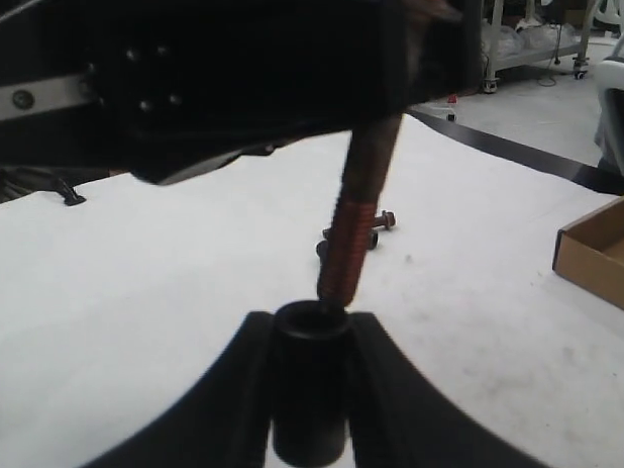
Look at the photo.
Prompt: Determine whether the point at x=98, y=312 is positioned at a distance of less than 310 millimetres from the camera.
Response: nope

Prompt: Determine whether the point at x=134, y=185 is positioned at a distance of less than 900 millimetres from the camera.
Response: yep

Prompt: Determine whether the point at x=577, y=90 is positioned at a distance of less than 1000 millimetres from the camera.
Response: nope

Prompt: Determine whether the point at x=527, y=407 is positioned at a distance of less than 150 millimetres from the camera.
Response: nope

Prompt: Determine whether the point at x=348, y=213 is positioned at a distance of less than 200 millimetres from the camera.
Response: yep

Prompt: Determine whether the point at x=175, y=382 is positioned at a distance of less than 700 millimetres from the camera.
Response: yep

